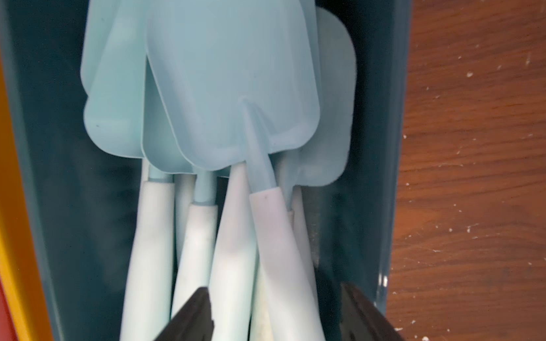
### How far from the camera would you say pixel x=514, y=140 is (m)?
0.161 m.

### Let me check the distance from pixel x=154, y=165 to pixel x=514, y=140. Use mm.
234 mm.

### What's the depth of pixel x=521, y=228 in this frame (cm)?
16.8 cm.

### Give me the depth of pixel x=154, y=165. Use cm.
11.4 cm.

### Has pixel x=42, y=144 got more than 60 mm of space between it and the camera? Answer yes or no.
Yes.

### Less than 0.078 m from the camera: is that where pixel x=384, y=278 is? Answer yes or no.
No.

